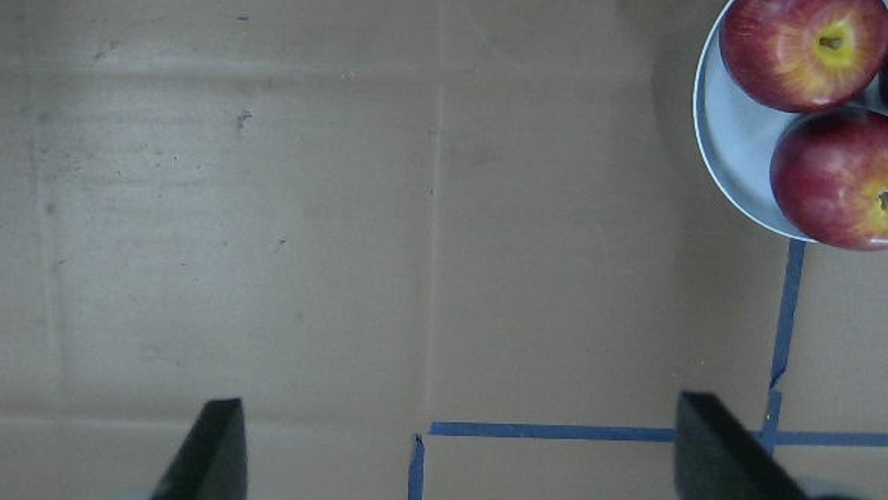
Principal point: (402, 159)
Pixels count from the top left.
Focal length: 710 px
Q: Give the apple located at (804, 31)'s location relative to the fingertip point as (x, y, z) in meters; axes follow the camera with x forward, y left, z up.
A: (0.195, -0.191, 0.122)
